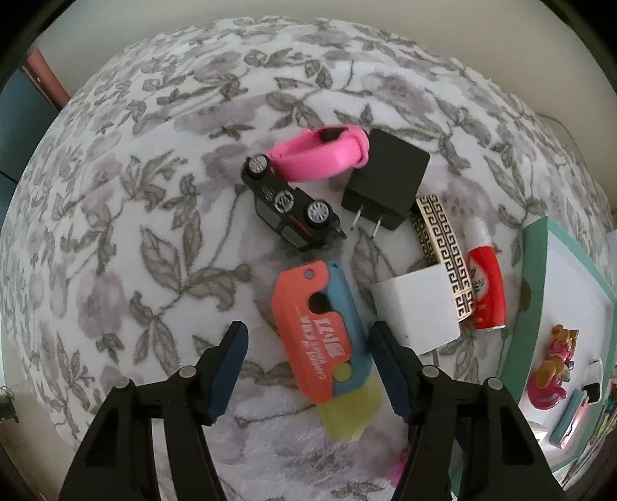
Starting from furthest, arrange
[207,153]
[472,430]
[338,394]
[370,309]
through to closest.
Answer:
1. [207,153]
2. [370,309]
3. [338,394]
4. [472,430]

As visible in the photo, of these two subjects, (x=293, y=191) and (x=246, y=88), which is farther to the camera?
(x=246, y=88)

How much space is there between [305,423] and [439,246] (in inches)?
5.19

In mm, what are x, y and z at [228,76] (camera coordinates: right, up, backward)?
(-84, 199, -181)

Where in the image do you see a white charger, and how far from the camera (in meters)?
(417, 308), 0.106 meters

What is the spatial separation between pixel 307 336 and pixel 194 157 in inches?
5.95

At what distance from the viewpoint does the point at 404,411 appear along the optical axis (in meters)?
0.06

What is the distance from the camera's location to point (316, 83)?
0.17 meters

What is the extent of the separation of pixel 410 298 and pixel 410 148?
90mm

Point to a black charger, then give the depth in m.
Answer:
[386,179], 0.121 m

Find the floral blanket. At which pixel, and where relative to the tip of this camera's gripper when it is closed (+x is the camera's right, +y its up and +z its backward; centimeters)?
[116,231], offset (-15.4, 6.2, -1.4)

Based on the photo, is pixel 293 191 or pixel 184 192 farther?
pixel 184 192

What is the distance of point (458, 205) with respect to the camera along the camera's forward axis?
0.14m

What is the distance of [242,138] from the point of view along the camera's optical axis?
0.16 m

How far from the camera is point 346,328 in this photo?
111 millimetres

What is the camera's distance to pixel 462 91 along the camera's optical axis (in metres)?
0.17

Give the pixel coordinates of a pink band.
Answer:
(322, 156)

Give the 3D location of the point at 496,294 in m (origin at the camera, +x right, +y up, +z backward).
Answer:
(0.114, -0.018, -0.109)

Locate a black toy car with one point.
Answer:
(293, 208)

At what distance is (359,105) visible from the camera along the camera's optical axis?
0.16 meters

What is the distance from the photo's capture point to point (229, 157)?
0.15m

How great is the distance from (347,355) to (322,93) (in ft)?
0.63

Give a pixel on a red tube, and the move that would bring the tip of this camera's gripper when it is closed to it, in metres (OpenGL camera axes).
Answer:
[484,278], offset (0.108, 0.027, 0.015)
